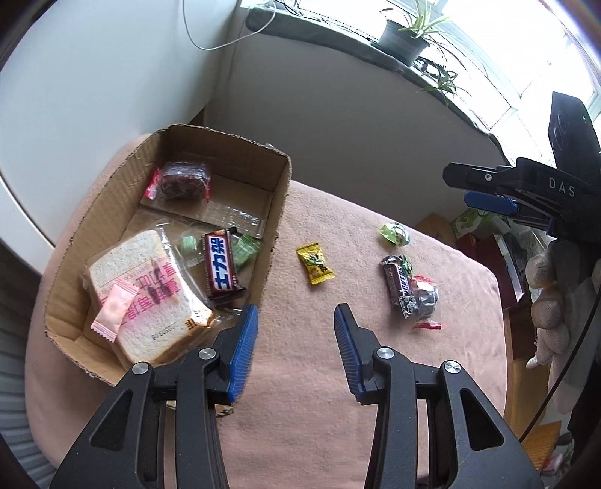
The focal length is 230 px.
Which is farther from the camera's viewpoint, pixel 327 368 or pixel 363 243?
pixel 363 243

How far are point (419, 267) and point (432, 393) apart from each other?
30.9 cm

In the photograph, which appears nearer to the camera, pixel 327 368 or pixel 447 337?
pixel 327 368

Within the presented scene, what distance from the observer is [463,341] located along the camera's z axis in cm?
29.7

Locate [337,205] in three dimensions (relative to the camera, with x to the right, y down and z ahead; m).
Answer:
(0.059, -0.065, 0.324)

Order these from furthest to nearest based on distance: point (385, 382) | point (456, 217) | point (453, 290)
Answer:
point (456, 217)
point (453, 290)
point (385, 382)

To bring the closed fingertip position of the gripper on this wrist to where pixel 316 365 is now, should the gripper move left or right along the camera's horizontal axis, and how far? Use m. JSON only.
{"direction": "right", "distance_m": 0.021}

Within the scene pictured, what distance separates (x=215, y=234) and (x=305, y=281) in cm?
11.0

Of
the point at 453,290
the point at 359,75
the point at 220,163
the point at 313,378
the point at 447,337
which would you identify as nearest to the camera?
the point at 313,378

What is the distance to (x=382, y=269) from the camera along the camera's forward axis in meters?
0.300

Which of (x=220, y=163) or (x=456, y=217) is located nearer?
(x=220, y=163)

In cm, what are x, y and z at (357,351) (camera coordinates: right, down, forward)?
(2.3, 3.8, 7.9)

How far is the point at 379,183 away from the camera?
80.9cm

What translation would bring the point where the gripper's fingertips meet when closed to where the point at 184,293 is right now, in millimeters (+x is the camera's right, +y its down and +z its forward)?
(-88, -1, 35)

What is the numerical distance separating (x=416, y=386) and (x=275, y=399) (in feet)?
0.533

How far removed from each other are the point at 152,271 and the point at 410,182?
34.33 inches

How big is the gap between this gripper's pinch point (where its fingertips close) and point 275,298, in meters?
0.105

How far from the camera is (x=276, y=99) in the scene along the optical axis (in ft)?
1.886

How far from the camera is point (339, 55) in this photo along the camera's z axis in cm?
43.0

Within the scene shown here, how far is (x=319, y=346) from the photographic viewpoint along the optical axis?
0.224 meters

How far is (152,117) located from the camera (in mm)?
311

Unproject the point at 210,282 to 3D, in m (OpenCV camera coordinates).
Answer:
(-0.076, 0.029, 0.195)

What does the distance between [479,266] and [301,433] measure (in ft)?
1.678

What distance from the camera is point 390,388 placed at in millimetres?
59

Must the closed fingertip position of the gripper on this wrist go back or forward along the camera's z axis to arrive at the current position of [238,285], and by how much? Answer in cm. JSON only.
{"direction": "forward", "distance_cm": 7.1}

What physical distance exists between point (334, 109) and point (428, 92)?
0.956 feet

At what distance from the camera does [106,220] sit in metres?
0.167
